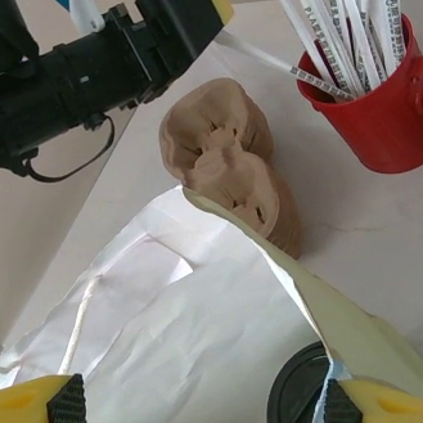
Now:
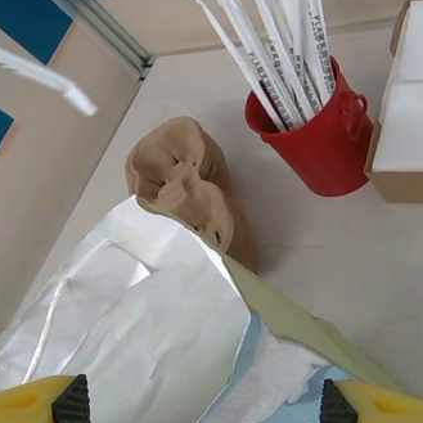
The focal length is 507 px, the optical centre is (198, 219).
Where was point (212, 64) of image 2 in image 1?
[259, 18]
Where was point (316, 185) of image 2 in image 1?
[372, 161]
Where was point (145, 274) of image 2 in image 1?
[188, 271]
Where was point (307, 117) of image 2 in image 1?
[371, 86]
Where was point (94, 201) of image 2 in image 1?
[124, 163]
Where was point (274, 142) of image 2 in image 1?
[327, 111]
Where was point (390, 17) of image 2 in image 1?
out of view
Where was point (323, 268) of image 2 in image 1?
[375, 253]
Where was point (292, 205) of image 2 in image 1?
[342, 180]
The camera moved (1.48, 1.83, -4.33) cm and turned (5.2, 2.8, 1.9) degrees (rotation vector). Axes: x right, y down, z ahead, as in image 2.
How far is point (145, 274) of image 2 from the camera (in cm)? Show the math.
Match in image 1: (188, 271)
Lens distortion: small
Without the rotation = (188, 271) rotated by (-5.2, -2.8, -1.9) degrees = (165, 319)
Disparity in y = 319 - 274 = 45 px
Pixels from centre = 319 - 219 = 100 px
Depth = (focal length * move down - pixels from centre * move ahead) / disparity = (507 * 1.83 - 100 * (-4.33)) / 45 = (927.81 - (-433)) / 45 = 1360.81 / 45 = 30.2 cm
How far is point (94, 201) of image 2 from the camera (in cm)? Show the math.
Match in image 1: (124, 163)
Lens distortion: small
Without the rotation = (124, 163) rotated by (-5.2, -2.8, -1.9) degrees = (98, 212)
Disparity in y = 212 - 201 = 11 px
Pixels from centre = 212 - 219 = -7 px
Depth = (focal length * move down - pixels from centre * move ahead) / disparity = (507 * 1.83 - (-7) * (-4.33)) / 11 = (927.81 - 30.31) / 11 = 897.5 / 11 = 81.6 cm
